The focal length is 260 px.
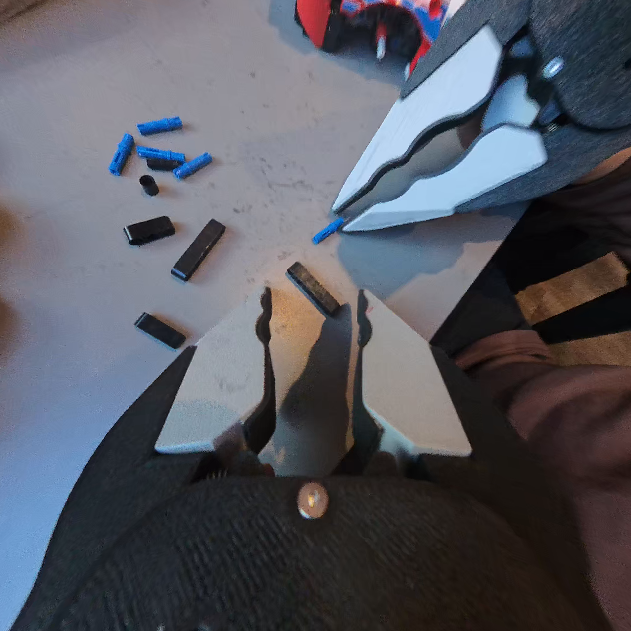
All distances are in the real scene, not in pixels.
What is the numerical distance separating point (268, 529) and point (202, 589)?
12 millimetres

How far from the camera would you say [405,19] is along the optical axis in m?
0.195

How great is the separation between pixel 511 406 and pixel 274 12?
13.36 inches

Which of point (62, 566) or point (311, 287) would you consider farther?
point (311, 287)

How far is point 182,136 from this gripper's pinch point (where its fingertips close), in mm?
123

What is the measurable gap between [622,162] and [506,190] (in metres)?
0.127

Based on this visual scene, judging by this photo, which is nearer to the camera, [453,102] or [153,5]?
[453,102]

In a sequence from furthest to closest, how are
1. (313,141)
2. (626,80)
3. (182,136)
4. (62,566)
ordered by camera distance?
(313,141) > (182,136) > (626,80) > (62,566)

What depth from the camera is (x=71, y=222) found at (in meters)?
0.135

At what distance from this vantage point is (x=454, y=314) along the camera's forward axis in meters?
0.286

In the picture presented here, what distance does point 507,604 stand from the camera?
3.9 cm

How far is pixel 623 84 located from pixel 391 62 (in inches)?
6.86

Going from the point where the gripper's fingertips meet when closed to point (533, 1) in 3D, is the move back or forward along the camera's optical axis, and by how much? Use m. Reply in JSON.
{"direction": "back", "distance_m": 0.047}

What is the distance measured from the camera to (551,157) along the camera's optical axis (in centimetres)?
11.9

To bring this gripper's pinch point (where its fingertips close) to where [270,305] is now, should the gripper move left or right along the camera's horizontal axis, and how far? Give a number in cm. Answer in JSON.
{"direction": "left", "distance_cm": 2.1}

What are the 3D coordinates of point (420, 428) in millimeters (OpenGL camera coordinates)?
(26, -28, -67)

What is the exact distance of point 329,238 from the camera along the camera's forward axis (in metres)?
0.173

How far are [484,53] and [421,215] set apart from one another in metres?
0.070

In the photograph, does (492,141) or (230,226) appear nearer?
(492,141)

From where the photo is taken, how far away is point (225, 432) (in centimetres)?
6.5

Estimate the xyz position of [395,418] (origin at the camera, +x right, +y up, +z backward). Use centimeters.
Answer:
(2.1, -2.7, -6.9)

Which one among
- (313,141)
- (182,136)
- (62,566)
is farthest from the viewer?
(313,141)

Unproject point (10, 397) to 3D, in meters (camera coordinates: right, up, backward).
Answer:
(-0.134, -0.036, -0.116)

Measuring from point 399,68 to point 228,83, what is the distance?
0.143m

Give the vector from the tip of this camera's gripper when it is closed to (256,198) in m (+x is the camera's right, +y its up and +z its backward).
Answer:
(-0.037, 0.057, -0.012)

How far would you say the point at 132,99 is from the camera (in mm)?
155

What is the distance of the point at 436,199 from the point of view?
0.460ft
